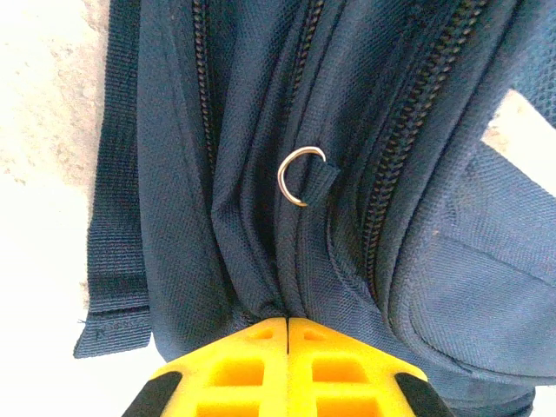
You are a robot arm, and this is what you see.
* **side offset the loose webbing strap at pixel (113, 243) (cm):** left: 5
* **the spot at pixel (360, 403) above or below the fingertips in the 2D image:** below
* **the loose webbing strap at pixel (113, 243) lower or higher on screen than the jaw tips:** higher
